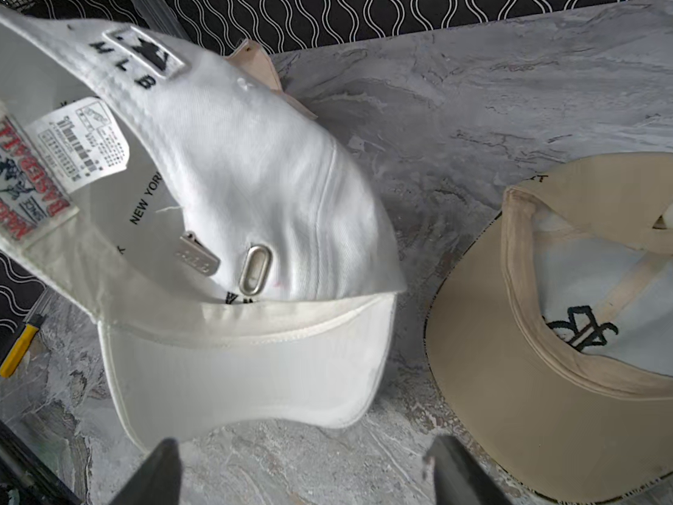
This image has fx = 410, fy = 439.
Are your fingers closer to the beige cap @ (566, 410) or the white cap @ (251, 142)?
the white cap
